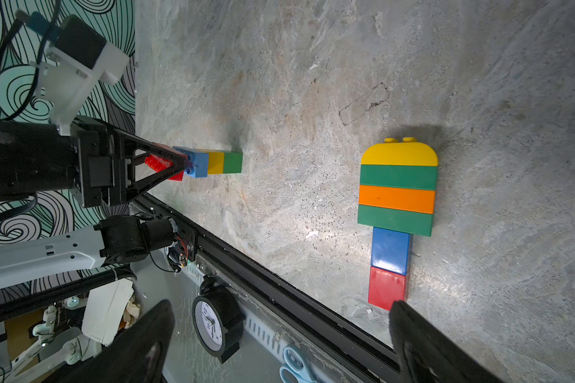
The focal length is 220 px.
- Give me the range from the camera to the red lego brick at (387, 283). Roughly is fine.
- roughly 21 centimeters
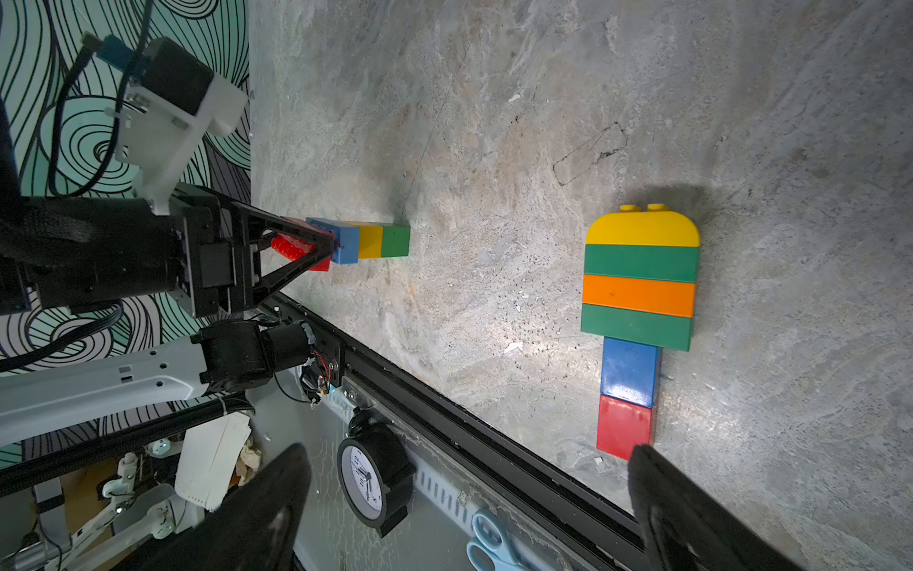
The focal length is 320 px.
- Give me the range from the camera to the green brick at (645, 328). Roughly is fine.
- roughly 20 centimeters
